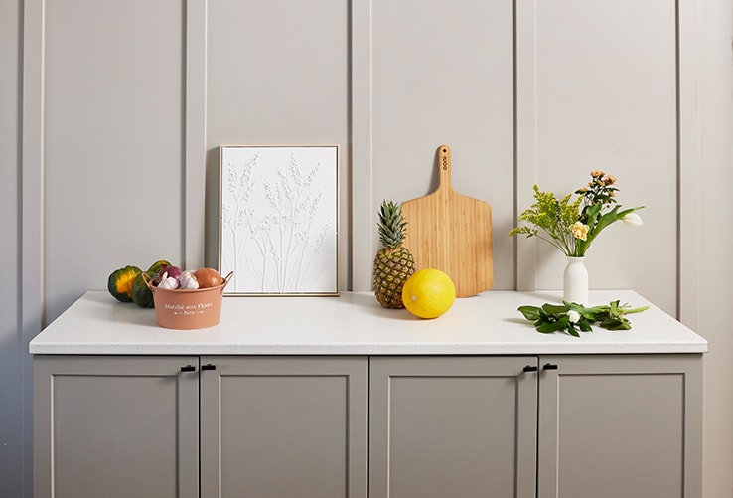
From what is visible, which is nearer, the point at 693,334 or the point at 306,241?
the point at 693,334

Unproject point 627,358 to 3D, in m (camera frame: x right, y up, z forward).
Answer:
(0.77, -0.32, 1.86)

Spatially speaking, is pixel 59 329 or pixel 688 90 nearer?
pixel 59 329

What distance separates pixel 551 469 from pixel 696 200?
4.13 feet

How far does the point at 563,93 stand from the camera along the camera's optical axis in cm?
244

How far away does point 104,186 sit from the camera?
2461 mm

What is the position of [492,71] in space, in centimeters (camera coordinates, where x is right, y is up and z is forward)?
(49, 69, 245)

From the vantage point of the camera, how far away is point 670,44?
2.44m

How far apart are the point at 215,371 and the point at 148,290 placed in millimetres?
497

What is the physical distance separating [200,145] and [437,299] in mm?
1114

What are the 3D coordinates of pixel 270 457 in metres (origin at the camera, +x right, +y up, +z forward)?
(-0.29, -0.62, 1.88)

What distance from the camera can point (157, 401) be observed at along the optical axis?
1871 mm

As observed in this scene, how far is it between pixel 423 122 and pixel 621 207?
0.85 meters

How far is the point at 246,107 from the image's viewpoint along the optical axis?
96.7 inches

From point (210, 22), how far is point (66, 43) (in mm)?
567

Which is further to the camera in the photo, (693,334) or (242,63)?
(242,63)

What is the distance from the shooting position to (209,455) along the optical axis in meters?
1.87

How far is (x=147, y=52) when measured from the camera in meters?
2.45

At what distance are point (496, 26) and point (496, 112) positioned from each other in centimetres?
33

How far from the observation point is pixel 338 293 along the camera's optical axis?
2432mm

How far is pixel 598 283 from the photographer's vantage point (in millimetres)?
2486
